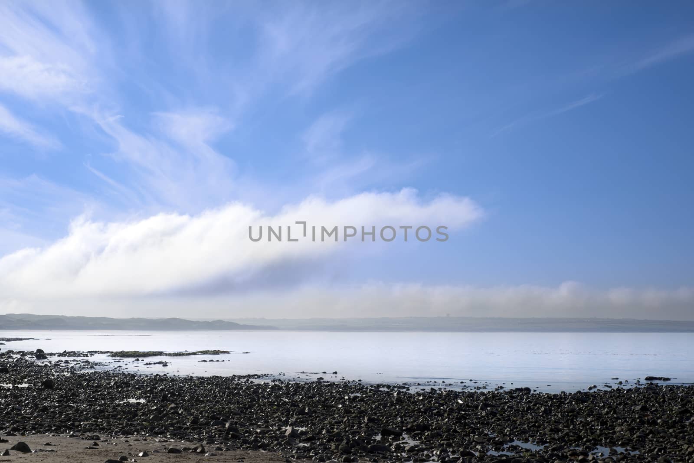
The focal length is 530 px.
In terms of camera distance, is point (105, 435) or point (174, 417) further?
point (174, 417)

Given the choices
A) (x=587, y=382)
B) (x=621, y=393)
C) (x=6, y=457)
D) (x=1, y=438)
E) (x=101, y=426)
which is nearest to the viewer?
(x=6, y=457)

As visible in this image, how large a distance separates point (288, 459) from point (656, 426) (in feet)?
54.9

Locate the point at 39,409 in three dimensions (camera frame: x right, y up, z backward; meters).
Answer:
(-14.73, -8.52, -25.36)

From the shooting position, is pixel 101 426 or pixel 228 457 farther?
pixel 101 426

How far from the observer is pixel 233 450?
18.2 m

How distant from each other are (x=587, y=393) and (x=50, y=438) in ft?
103

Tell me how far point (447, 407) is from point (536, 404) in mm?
5290

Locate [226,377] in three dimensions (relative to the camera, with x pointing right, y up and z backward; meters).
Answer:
(-10.47, -12.70, -46.09)

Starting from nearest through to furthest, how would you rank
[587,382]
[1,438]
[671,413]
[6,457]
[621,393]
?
[6,457] < [1,438] < [671,413] < [621,393] < [587,382]

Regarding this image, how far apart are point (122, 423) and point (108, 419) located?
1.42 meters

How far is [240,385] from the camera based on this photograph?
39.0m

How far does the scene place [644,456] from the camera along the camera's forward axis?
1820 cm

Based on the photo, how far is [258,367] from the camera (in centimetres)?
6112

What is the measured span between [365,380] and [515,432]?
80.5 feet

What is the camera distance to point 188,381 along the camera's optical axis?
42.4 meters

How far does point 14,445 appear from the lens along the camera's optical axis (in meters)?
16.7

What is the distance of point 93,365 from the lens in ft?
204

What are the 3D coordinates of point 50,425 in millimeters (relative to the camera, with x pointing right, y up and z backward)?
(-12066, -7900, -21562)

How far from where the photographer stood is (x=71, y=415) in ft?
78.6

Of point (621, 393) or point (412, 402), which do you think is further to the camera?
point (621, 393)

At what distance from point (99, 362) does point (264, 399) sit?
150 ft

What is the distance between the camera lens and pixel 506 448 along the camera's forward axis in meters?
19.5
